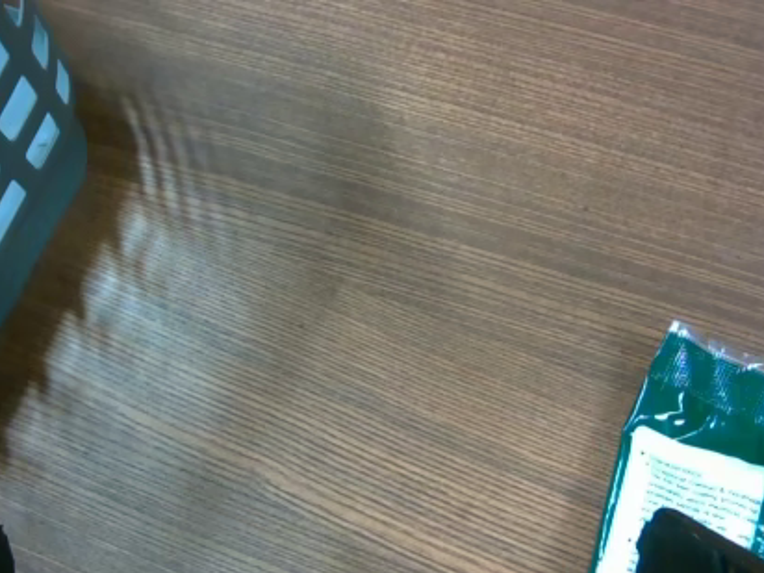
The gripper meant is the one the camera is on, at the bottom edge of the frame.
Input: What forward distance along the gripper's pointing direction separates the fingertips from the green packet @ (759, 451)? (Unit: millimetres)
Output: 121 mm
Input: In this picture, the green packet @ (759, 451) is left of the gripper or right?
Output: right
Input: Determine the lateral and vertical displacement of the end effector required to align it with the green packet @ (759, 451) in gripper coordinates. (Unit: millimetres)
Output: 170 mm right, 72 mm down
